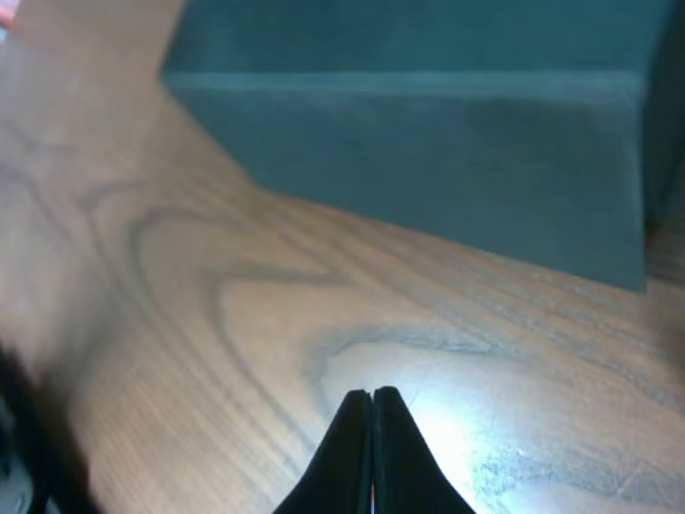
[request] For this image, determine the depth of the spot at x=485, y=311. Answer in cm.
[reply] 18.1 cm.
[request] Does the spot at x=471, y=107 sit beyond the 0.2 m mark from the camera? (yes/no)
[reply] No.
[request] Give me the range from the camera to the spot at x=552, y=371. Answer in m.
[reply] 0.162 m.
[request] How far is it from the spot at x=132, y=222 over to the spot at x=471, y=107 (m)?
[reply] 0.323 m.
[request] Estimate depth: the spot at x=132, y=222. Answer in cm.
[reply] 36.7 cm.
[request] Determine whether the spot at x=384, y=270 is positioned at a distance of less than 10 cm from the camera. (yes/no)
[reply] No.
